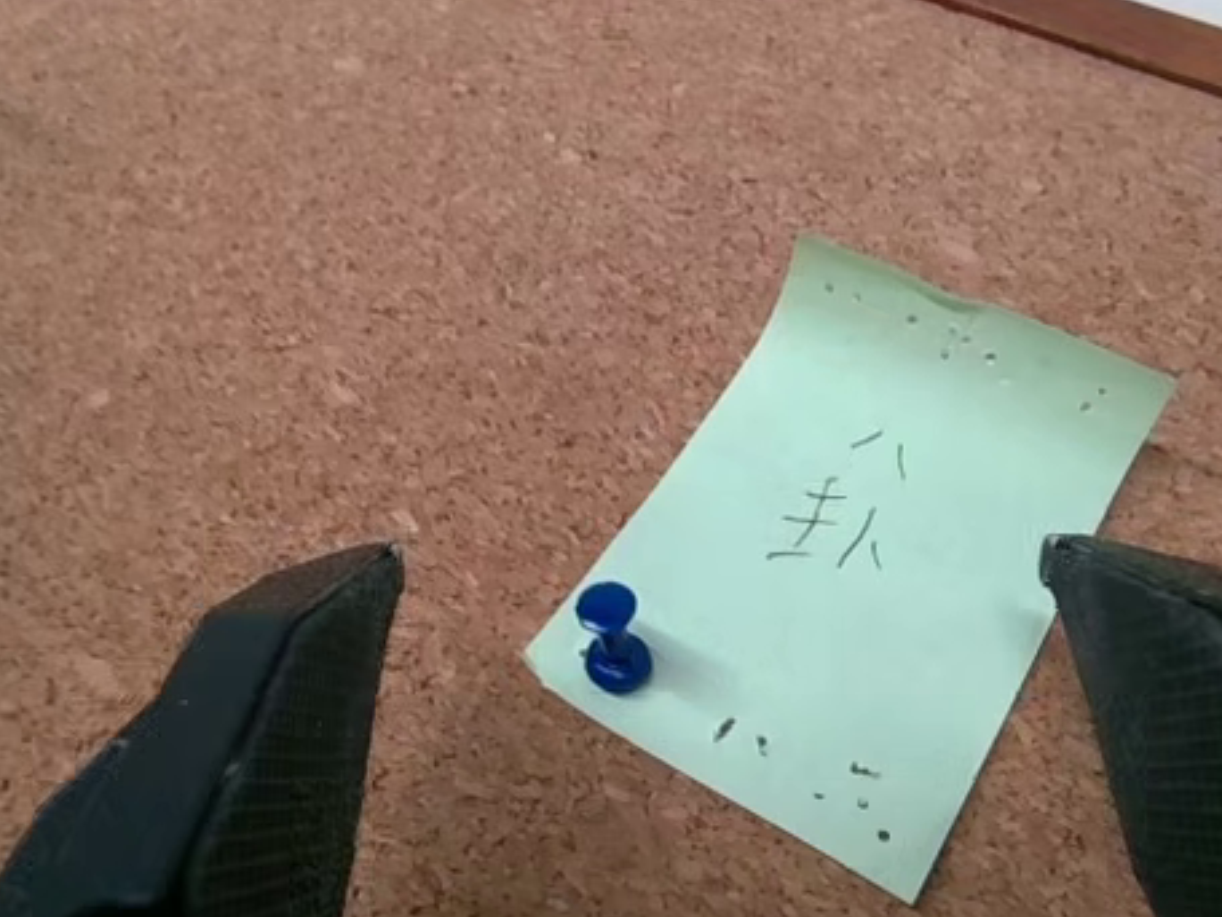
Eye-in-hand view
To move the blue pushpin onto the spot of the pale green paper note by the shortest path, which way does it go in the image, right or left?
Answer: right
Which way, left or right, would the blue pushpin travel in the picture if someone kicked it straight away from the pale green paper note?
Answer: left
